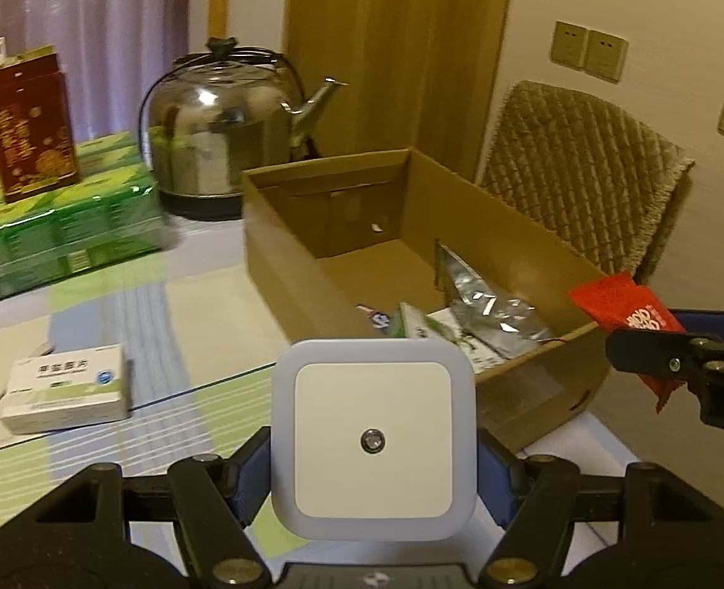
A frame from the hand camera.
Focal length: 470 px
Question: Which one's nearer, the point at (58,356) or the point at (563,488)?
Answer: The point at (563,488)

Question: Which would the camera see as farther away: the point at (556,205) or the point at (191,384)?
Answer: The point at (556,205)

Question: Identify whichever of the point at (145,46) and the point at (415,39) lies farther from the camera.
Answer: The point at (145,46)

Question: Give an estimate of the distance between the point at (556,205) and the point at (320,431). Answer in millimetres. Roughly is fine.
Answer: About 790 mm

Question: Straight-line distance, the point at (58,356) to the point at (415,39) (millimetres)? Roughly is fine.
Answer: About 702 mm

